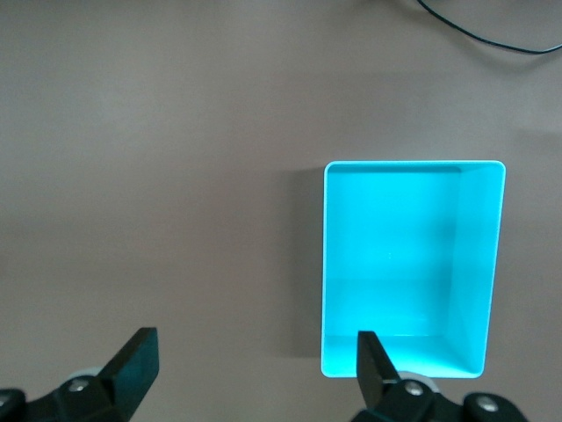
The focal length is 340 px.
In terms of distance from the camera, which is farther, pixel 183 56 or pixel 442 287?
pixel 442 287

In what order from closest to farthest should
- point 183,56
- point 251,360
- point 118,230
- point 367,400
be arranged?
point 367,400
point 183,56
point 118,230
point 251,360

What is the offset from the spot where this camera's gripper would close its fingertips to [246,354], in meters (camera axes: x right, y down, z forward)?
(-0.056, 0.199, 0.451)

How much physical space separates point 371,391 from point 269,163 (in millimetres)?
458

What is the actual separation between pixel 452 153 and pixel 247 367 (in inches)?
20.25

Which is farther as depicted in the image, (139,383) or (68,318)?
(68,318)

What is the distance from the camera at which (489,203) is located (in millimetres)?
485

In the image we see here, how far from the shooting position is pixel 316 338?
606 millimetres

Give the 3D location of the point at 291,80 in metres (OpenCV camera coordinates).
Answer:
(0.014, -0.206, 0.531)

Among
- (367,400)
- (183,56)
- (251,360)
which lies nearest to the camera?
(367,400)

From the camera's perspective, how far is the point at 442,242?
571 mm

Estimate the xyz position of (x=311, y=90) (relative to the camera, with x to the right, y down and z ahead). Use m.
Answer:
(0.044, -0.190, 0.532)

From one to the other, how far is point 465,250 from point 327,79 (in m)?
0.350

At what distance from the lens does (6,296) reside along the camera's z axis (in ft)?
1.989

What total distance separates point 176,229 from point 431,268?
0.440 m

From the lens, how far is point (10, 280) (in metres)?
0.601

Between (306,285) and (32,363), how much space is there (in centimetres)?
53.5

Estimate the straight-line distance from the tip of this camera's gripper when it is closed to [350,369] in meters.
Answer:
0.418

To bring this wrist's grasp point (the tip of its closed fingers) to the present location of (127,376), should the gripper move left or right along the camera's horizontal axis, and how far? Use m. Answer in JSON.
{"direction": "left", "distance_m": 0.045}

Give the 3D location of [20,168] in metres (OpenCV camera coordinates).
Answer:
(-0.441, -0.074, 0.565)

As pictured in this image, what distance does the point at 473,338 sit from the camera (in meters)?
0.528

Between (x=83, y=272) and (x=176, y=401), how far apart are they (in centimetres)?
29.6

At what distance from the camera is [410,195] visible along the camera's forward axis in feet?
1.828

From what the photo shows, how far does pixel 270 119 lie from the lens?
0.542m

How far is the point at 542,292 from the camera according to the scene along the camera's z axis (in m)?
0.579

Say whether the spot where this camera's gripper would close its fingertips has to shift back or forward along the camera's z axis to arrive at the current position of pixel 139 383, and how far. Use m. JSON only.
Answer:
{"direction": "back", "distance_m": 0.034}

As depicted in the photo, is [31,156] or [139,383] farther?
[31,156]
